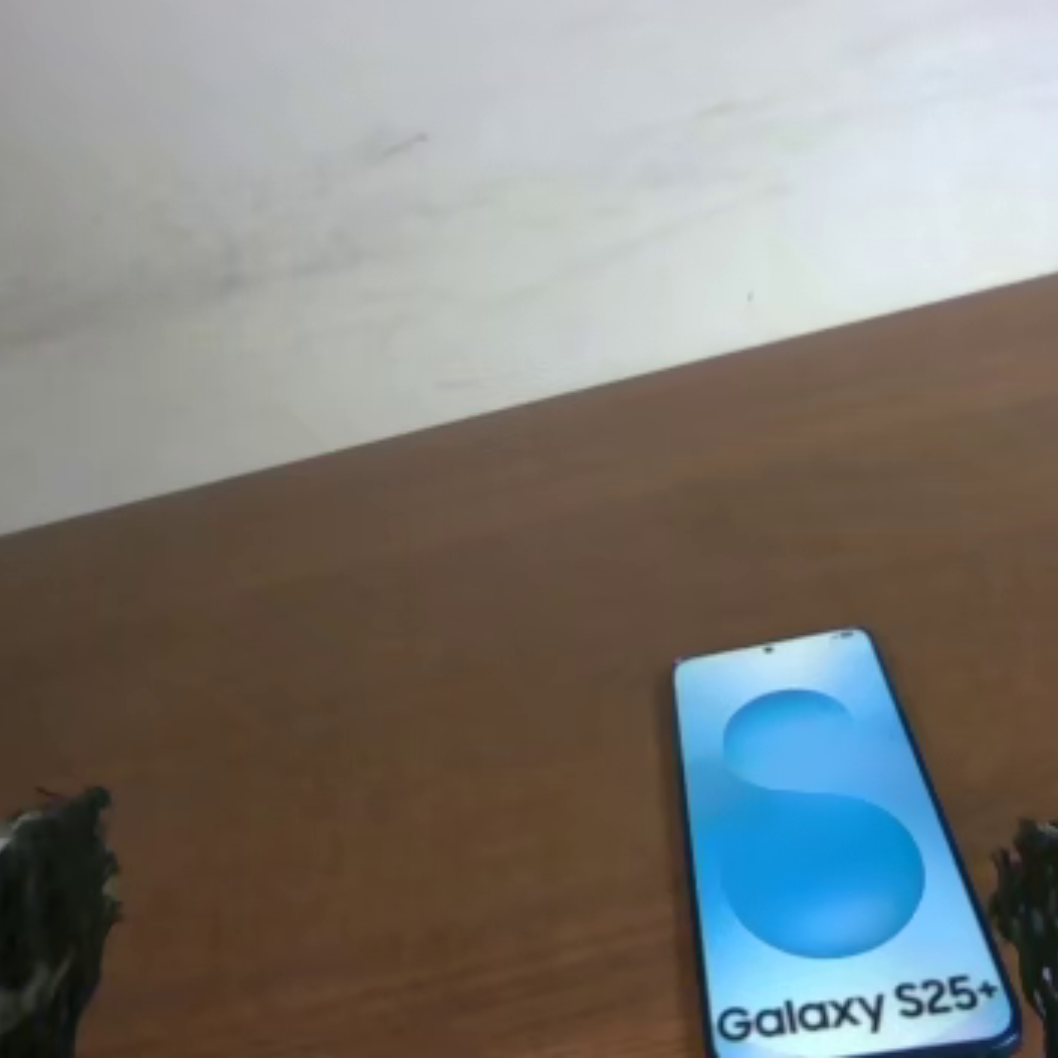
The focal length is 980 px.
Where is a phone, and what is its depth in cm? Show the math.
Position in the image: (848, 954)
Edges: (692, 864), (950, 838)
Span in the image = √((950 - 692)² + (864 - 838)²) = 259 px
Physical span ≈ 7.3 cm
Depth = focal length × physical span / span in the image = 980 × 7.3 / 259 = 27.6 cm
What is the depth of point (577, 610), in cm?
42.4
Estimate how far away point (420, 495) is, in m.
0.555
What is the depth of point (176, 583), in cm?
53.5
